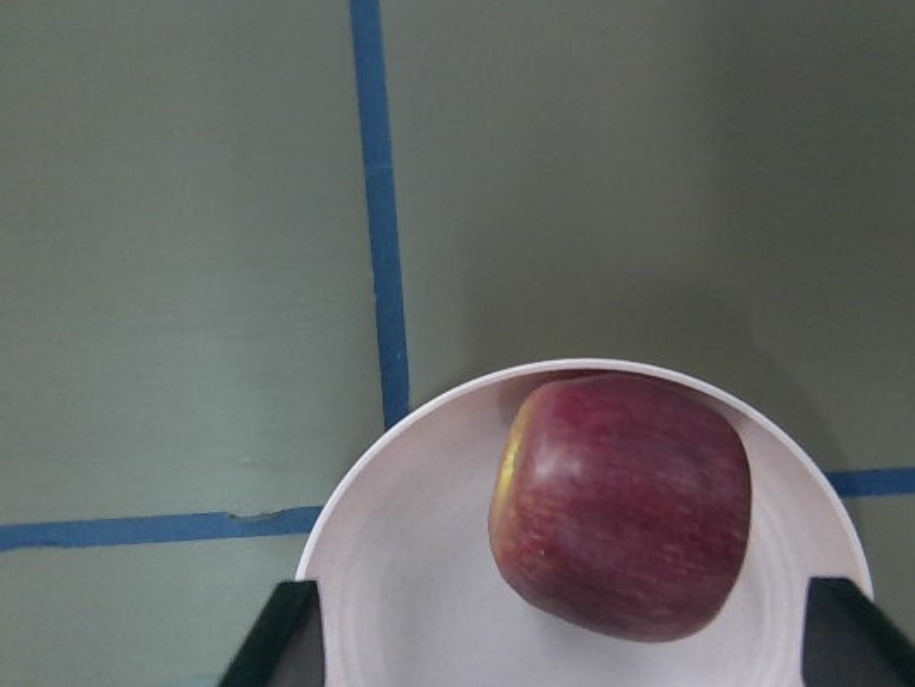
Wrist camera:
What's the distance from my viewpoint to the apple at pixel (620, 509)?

roughly 208 mm

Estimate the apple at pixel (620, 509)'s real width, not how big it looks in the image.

roughly 70 mm

